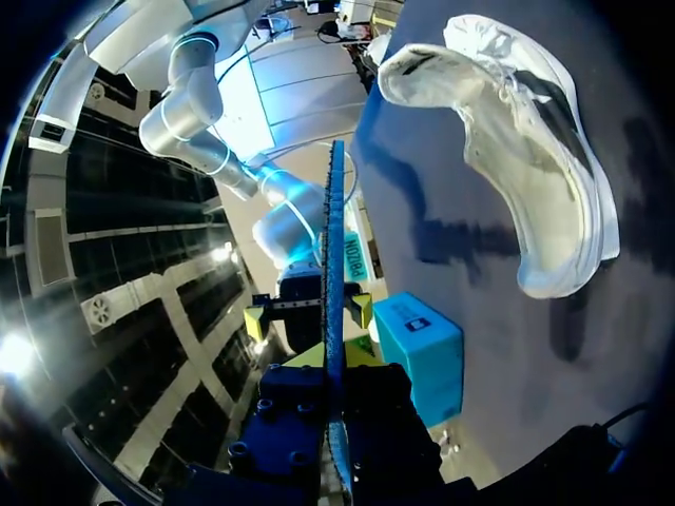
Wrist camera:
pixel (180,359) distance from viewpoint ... 340 centimetres
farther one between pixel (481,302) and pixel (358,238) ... pixel (358,238)
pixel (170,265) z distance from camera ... 386 centimetres
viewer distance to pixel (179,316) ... 378 centimetres
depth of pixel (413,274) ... 66 centimetres
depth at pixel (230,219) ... 212 centimetres
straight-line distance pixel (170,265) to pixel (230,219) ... 308 centimetres
